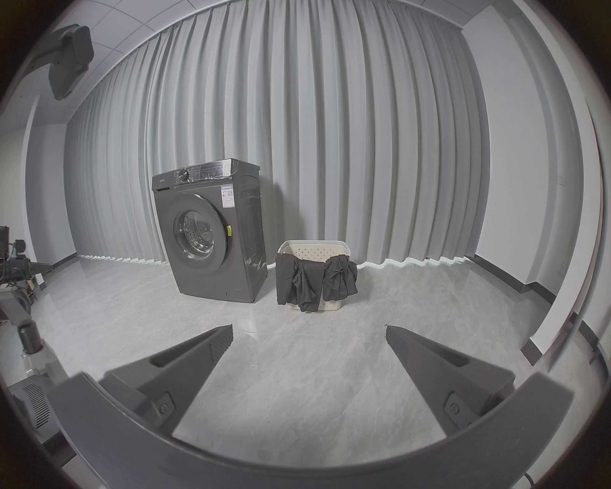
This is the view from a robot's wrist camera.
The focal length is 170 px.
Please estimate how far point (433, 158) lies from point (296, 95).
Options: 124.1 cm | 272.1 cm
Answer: 124.1 cm
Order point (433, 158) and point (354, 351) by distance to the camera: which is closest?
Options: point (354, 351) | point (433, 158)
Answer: point (354, 351)
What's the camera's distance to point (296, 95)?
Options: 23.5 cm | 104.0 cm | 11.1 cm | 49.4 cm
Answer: 104.0 cm
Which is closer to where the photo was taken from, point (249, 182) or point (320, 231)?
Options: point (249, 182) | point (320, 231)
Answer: point (249, 182)
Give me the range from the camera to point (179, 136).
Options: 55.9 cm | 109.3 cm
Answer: 109.3 cm
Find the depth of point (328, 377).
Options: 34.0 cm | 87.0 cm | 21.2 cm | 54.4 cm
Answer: 54.4 cm
